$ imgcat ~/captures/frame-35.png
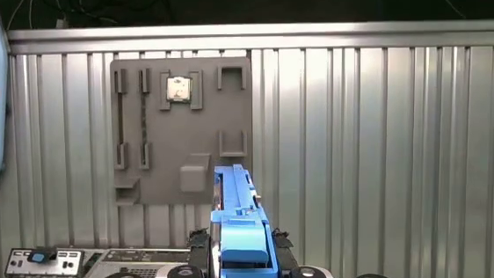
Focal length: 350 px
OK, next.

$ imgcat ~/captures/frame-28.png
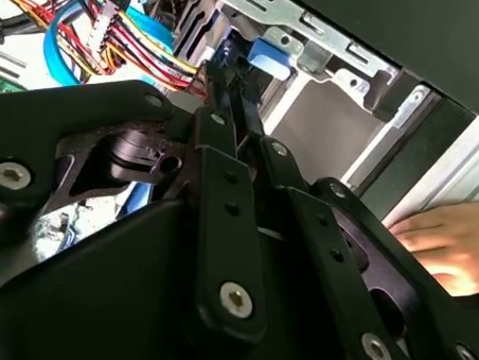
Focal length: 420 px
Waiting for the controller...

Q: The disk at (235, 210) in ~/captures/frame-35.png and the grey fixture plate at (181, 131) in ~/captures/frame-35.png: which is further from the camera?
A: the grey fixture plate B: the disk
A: A
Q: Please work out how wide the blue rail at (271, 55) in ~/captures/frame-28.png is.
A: 0.4 in
